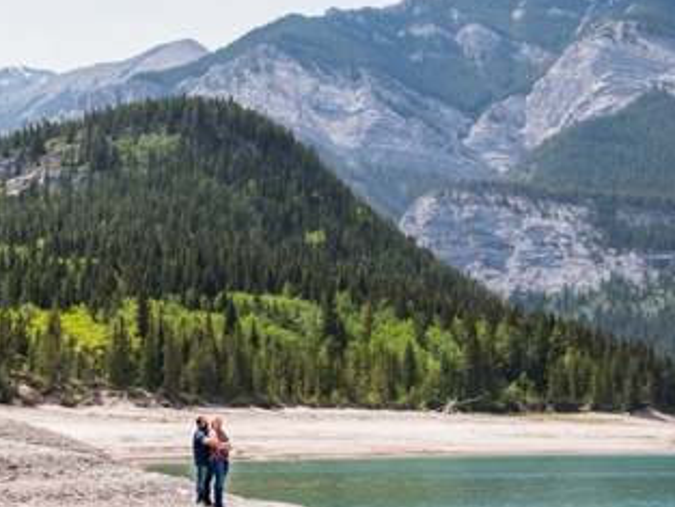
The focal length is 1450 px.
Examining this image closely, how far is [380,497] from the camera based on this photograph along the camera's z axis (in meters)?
62.9

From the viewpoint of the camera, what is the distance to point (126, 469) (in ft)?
160

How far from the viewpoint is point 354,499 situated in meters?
61.0

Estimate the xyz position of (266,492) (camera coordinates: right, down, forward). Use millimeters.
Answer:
(-3002, 9936, 61149)

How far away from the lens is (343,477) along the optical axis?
251ft

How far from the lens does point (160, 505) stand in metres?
43.0

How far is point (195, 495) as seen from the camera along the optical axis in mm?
46216

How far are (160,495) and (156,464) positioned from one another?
3615cm

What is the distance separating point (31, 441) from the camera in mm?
61752

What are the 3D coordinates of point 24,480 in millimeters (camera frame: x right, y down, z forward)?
(-9232, 6654, 42851)

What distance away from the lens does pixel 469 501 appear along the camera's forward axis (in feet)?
202

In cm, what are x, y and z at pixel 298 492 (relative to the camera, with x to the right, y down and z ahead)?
(-170, 1020, 6286)

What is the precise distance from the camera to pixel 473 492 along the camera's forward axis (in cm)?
6711
